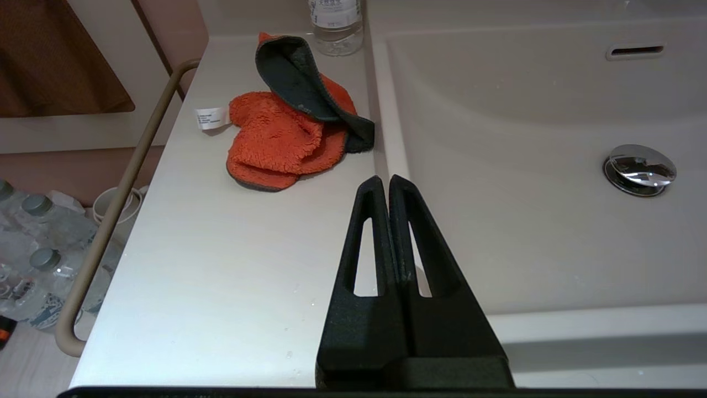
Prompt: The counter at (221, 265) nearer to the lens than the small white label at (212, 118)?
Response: Yes

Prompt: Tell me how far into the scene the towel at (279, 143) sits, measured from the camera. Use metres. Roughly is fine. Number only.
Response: 0.32

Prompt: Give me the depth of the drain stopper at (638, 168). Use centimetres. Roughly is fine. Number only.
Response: 41

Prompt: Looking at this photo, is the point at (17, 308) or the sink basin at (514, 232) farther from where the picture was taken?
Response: point at (17, 308)

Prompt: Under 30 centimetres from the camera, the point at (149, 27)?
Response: No

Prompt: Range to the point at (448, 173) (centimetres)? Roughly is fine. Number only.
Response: 39

